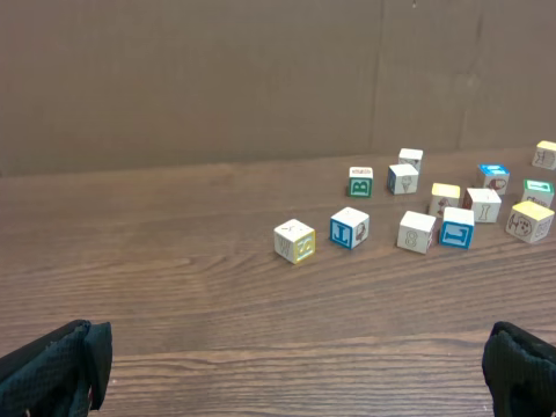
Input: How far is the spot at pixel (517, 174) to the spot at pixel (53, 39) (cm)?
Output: 70 cm
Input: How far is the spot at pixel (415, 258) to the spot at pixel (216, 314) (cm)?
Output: 21 cm
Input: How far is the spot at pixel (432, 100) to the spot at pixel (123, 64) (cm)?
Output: 48 cm
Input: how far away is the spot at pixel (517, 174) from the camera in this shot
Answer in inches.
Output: The spot at pixel (517, 174) sits about 21 in away.
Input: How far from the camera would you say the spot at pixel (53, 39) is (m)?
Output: 0.55 m, roughly.
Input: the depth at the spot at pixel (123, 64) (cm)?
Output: The spot at pixel (123, 64) sits about 57 cm away.
